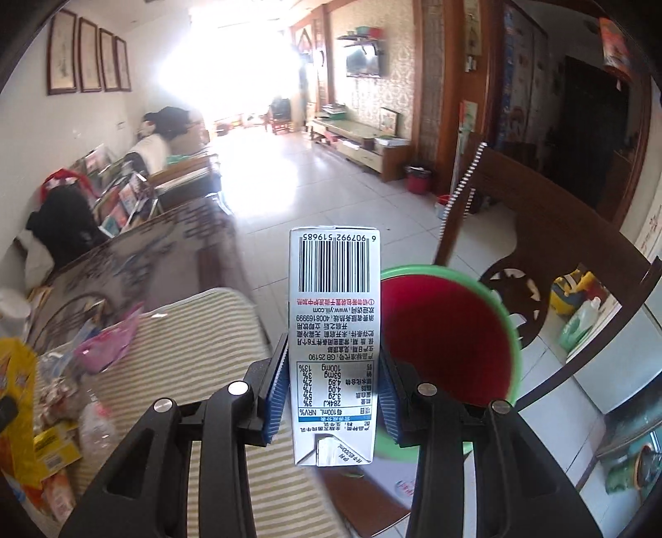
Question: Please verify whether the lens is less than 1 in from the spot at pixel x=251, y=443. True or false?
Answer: false

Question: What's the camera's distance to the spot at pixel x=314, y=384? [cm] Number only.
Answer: 10.2

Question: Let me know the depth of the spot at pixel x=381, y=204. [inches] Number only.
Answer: 80.5

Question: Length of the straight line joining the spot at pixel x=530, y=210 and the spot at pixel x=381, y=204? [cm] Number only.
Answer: 180.6

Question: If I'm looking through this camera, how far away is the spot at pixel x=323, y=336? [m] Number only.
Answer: 0.104

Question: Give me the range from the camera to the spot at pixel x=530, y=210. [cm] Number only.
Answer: 31.6

